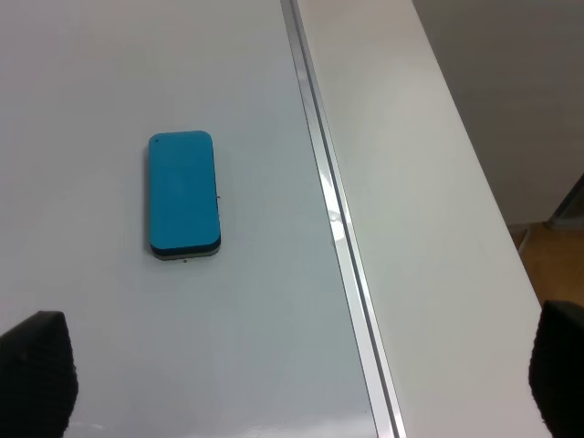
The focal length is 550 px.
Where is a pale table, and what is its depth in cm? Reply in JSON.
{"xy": [429, 200], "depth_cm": 46.9}
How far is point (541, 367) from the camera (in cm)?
11.9
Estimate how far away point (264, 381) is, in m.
0.36
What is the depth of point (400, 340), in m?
0.39
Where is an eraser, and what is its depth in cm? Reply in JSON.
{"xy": [183, 191], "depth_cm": 42.8}
